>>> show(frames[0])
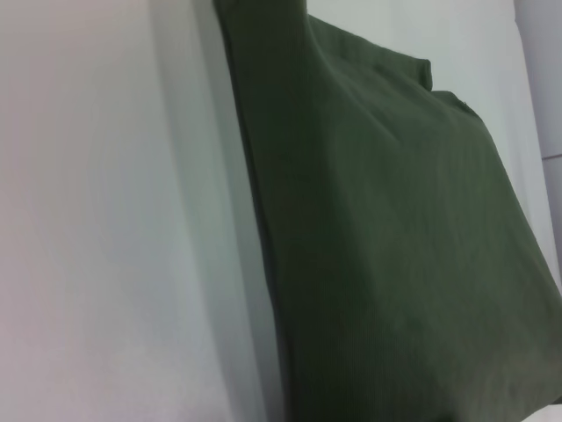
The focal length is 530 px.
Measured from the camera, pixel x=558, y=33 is 77.9 cm away.
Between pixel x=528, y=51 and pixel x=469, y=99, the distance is 39.1 cm.
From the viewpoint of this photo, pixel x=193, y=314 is 17.0 cm away.
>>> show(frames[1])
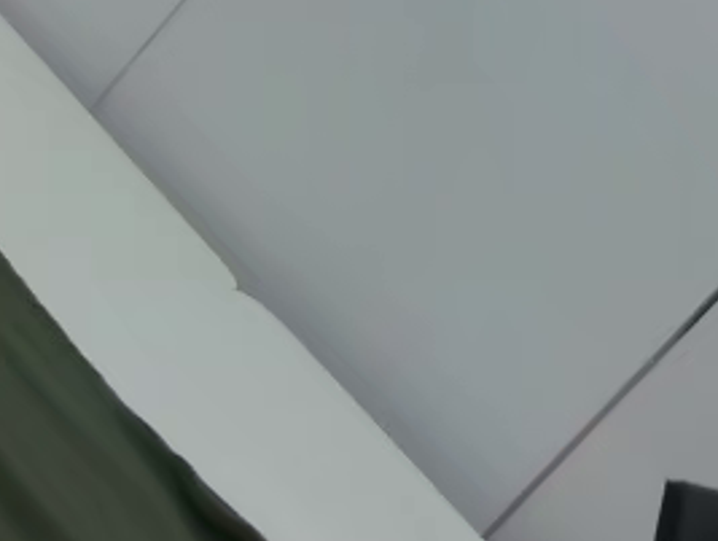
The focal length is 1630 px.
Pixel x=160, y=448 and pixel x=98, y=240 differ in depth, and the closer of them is pixel x=160, y=448.
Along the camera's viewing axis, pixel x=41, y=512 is 52.0 cm out.
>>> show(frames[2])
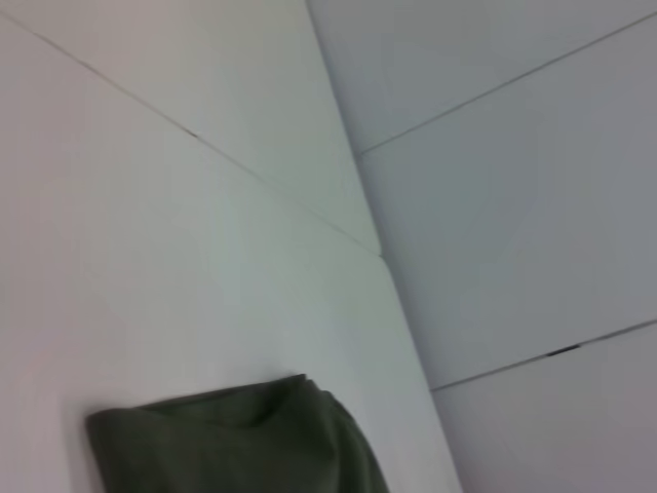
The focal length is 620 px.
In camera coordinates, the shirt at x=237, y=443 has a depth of 38.6 cm.
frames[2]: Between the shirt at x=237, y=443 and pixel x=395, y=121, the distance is 68.9 cm.
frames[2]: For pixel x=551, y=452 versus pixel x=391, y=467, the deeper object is pixel x=551, y=452.
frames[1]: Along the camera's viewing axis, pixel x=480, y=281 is 96.0 cm out.
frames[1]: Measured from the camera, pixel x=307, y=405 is 88.0 cm away.
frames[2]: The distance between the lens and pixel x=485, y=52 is 92.8 cm.
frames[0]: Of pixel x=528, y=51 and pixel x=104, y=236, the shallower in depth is pixel x=104, y=236.
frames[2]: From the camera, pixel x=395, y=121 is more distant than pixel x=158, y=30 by 44.7 cm.
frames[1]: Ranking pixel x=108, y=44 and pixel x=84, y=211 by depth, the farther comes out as pixel x=108, y=44.
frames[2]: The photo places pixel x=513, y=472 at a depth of 81.4 cm.
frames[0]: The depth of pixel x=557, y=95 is 78.1 cm.
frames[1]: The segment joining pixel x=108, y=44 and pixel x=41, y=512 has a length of 58.8 cm.
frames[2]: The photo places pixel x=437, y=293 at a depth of 89.6 cm.
